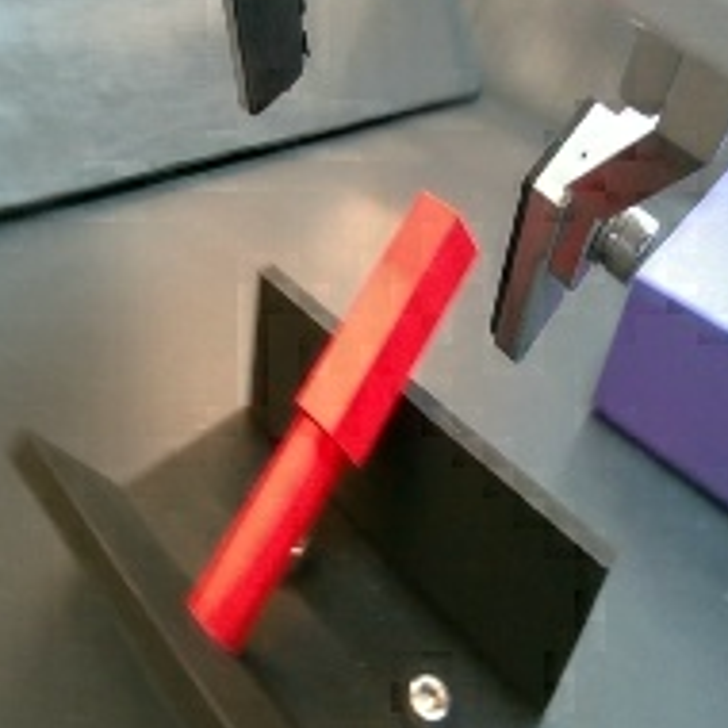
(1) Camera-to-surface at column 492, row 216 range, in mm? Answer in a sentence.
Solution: It's roughly 392mm from the lens.
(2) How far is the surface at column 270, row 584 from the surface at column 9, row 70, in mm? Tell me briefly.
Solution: Looks like 245mm.
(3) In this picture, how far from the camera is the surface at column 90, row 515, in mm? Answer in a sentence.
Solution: The depth is 135mm.
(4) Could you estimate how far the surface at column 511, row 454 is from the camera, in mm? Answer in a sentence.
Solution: Its depth is about 240mm.
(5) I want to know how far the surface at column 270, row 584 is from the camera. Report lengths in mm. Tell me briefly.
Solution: Somewhere near 148mm.
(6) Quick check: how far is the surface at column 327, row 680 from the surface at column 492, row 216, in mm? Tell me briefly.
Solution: Approximately 287mm.
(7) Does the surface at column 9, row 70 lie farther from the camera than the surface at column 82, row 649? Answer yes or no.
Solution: Yes.
